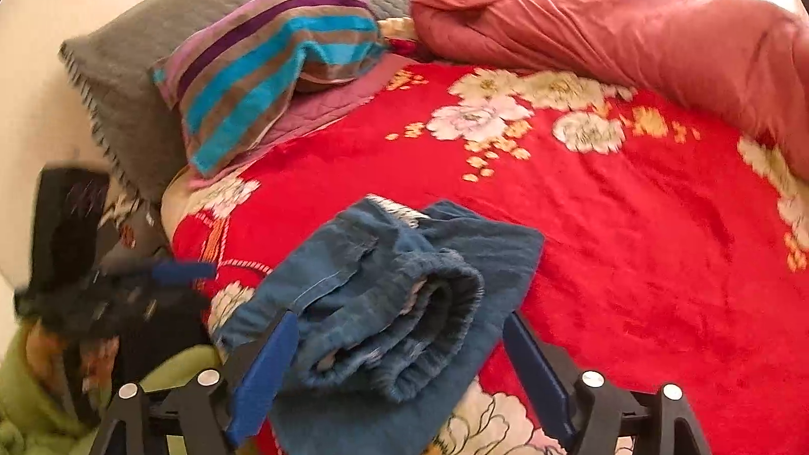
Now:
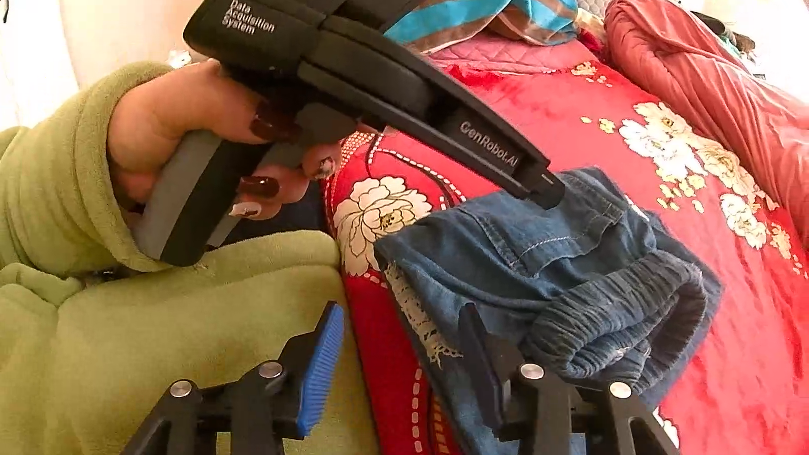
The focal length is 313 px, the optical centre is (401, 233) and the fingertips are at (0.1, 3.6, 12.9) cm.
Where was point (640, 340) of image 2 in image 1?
[400, 340]
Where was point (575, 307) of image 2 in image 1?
[313, 339]
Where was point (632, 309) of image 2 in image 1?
[370, 321]
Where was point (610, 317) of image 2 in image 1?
[340, 336]
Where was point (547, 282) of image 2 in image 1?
[303, 324]
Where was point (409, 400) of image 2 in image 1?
[275, 451]
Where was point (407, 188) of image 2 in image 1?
[242, 287]
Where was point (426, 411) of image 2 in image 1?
out of view
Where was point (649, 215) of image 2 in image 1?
[436, 207]
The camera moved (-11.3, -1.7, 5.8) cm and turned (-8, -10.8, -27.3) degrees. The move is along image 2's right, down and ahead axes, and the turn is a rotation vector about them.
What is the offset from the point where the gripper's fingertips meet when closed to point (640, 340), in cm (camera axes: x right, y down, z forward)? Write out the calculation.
Same point in image 1: (400, 340)
Lens distortion: too large to triangulate
Depth by eye ≈ 11.7 cm
Right of the camera ≈ 12.2 cm
Down from the camera ≈ 5.5 cm
From the fingertips = (right, down, depth) - fingertips = (12.2, 5.5, 11.7) - (0.1, 3.6, 12.9) = (12.1, 1.9, -1.2) cm
Between the fingers? no
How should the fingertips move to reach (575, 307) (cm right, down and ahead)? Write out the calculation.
Same point in image 1: (313, 339)
Lens distortion: too large to triangulate
Depth by eye ≈ 11.7 cm
Right of the camera ≈ 7.5 cm
Down from the camera ≈ 3.2 cm
From the fingertips = (right, down, depth) - fingertips = (7.5, 3.2, 11.7) - (0.1, 3.6, 12.9) = (7.4, -0.4, -1.2) cm
Between the fingers? no
